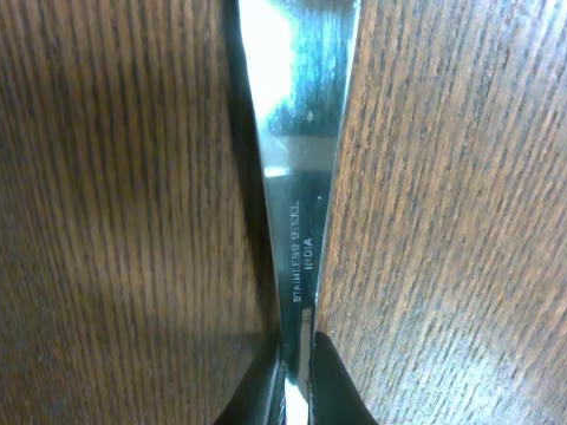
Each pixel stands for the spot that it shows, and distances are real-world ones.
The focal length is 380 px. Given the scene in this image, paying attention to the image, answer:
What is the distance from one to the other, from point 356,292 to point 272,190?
1.26 inches

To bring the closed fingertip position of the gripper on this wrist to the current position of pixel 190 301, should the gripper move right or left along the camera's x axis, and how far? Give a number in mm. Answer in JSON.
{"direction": "left", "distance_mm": 25}

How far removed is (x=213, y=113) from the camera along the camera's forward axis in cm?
7.2

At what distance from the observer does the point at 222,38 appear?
66 mm

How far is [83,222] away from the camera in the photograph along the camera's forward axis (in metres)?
0.084

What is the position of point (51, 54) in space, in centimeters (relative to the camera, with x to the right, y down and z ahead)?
(-4.1, -2.8, 6.9)

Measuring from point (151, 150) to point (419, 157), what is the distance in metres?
0.052

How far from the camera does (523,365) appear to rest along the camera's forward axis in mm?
95

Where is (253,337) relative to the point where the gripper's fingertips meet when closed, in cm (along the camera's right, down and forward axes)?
(-1.0, -0.4, 0.1)

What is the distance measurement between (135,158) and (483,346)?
0.302 ft

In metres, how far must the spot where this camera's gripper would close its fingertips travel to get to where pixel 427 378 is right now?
0.036

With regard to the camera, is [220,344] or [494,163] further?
[220,344]

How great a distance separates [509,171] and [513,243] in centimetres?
1.7

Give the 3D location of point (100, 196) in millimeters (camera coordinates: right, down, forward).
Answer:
(-38, -3, 81)

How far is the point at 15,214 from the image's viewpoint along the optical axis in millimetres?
84

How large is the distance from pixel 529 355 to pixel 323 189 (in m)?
0.070

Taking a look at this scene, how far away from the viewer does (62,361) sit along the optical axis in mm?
103

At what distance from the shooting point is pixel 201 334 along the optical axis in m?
0.096

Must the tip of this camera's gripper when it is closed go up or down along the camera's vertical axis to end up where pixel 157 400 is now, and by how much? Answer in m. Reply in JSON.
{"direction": "down", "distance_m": 0.018}

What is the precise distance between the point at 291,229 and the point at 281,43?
0.035 meters

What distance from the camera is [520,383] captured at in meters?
0.098

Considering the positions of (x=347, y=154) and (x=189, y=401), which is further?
(x=189, y=401)

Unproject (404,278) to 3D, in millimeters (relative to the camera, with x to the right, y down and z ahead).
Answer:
(27, 15, 86)

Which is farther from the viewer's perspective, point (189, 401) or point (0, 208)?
point (189, 401)

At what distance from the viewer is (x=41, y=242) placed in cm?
8.7
